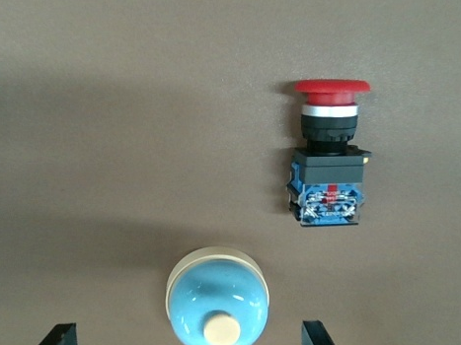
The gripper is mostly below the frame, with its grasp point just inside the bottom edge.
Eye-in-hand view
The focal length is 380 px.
- How far away from the fingertips is the light-blue bell?
A) 4.8 centimeters
B) 2.3 centimeters
- A) 4.8 centimeters
